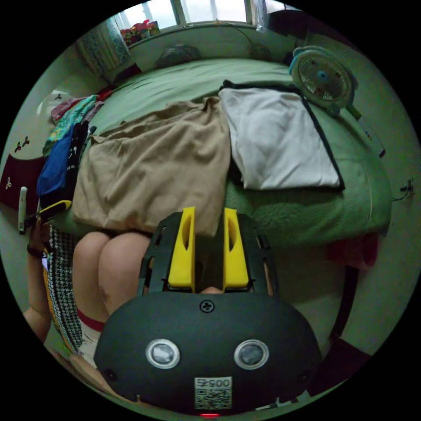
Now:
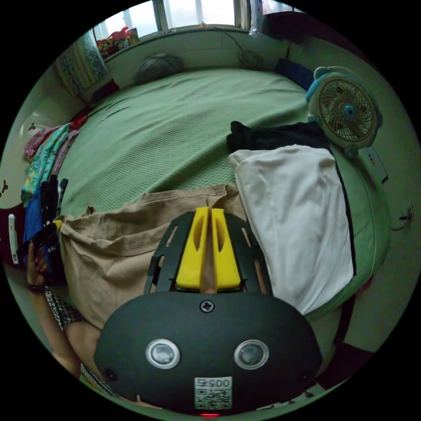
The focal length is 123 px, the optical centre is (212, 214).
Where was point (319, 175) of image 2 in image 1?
[281, 99]
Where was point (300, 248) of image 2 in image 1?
[261, 124]
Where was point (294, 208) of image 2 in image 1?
[258, 109]
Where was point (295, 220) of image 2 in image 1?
[258, 113]
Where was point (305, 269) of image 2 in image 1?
[268, 136]
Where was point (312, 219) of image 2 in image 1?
[273, 115]
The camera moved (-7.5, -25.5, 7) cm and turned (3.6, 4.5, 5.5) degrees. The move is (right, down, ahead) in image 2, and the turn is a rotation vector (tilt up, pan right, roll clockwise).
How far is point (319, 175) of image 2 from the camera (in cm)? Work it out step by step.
In image 1: (281, 99)
Lens distortion: too large to triangulate
Estimated depth: about 19.4 cm
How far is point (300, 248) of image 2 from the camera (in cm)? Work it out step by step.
In image 1: (261, 124)
Lens distortion: too large to triangulate
Estimated depth: about 17.2 cm
